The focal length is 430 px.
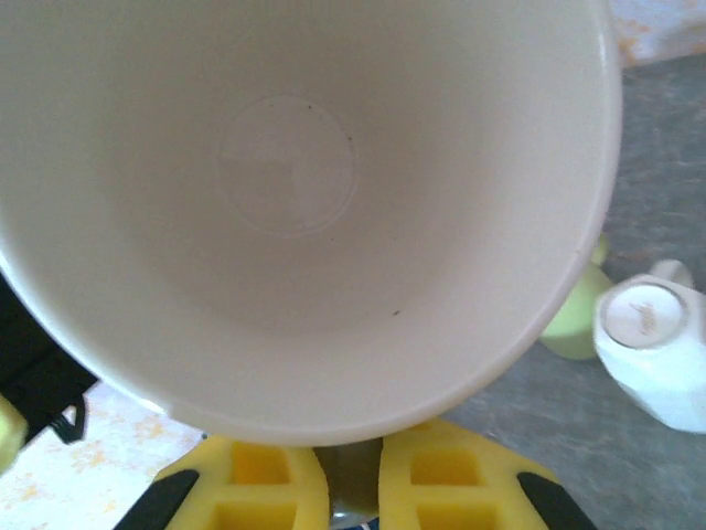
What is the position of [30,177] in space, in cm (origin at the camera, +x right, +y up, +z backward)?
(-4.7, 1.2, -6.1)

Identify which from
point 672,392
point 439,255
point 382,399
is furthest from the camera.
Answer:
point 672,392

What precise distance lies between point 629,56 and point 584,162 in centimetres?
58.8

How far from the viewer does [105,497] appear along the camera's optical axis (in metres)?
0.722

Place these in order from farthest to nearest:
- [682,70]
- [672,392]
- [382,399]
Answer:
[682,70] → [672,392] → [382,399]

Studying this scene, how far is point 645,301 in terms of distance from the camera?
27.2 cm

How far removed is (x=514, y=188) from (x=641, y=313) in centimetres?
25.1

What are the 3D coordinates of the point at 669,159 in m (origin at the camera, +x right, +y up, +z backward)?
(0.310, 0.101, -0.424)

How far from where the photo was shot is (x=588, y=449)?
0.350 metres

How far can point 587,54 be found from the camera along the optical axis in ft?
0.207

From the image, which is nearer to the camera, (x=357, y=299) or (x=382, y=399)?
(x=382, y=399)

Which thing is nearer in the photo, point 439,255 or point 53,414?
point 439,255

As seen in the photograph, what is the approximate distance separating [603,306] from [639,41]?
0.390m

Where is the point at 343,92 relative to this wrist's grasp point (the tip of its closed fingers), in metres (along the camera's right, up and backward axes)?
(-0.004, 0.079, -0.018)

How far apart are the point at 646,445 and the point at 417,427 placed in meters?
0.342

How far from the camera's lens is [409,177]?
0.104m

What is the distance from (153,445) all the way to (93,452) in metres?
0.092

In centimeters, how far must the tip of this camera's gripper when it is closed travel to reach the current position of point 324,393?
3.4

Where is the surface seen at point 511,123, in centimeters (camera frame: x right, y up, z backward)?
(2.8, 2.5, -7.8)

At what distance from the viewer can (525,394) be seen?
1.344 feet

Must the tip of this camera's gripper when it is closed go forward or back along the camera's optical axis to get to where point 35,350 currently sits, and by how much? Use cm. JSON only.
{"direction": "forward", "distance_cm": 9.0}

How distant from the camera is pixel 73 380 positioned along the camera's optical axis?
7.53 inches

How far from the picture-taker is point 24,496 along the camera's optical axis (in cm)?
65.7

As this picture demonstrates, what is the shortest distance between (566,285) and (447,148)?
0.141 feet

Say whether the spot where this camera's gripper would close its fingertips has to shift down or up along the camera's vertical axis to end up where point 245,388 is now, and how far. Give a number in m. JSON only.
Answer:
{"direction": "up", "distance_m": 0.017}

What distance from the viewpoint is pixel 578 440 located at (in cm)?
35.9
